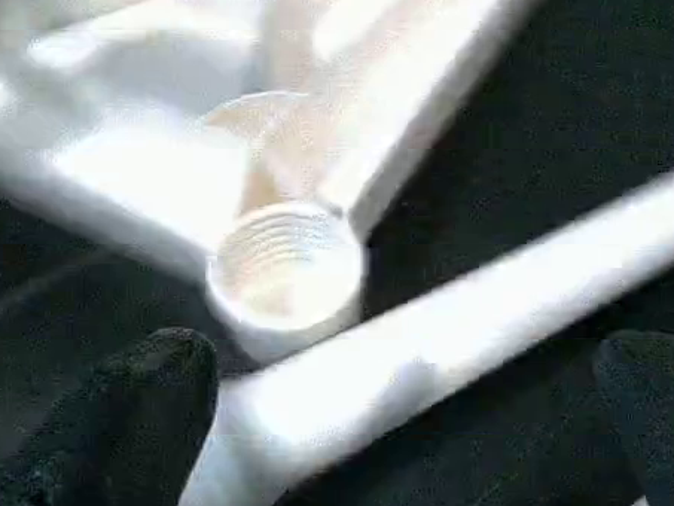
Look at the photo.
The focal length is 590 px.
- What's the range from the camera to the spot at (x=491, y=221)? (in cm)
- 26.3cm
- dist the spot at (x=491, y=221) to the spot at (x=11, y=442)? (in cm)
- 20.8cm
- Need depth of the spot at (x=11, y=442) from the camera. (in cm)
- 20.5cm
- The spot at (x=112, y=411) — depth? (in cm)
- 7.0cm
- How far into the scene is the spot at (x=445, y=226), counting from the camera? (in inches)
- 10.3in
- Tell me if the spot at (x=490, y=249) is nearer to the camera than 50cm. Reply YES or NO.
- YES
